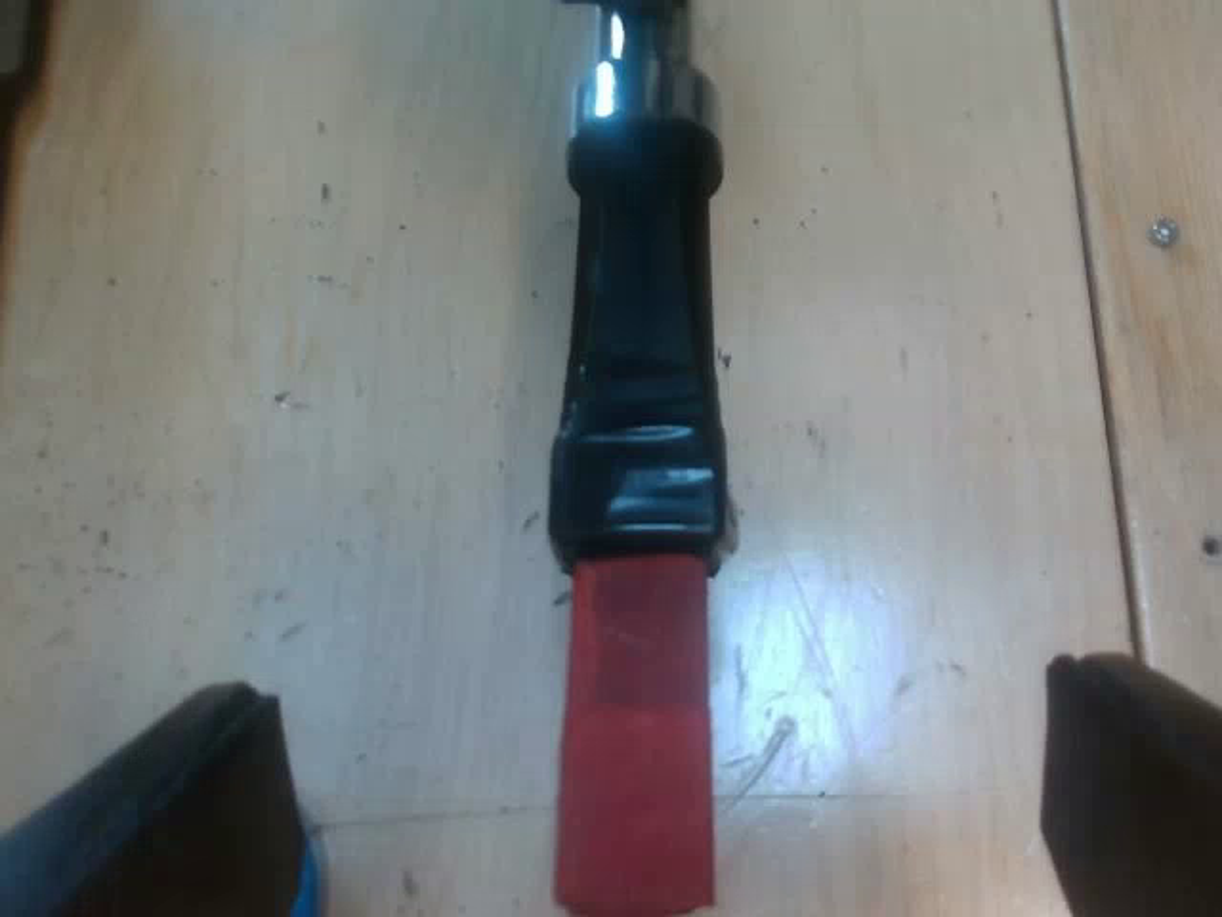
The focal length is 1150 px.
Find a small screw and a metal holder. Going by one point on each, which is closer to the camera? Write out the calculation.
Small screw: at (1163, 232), depth ≈ 25.7 cm
Metal holder: at (640, 344), depth ≈ 16.8 cm
Comparison: 16.8 < 25.7
Closer to the camera: metal holder
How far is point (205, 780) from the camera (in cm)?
9.9
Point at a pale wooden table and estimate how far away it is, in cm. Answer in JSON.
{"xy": [287, 383], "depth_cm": 26.8}
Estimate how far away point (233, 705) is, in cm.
10.8
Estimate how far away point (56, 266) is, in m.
0.28
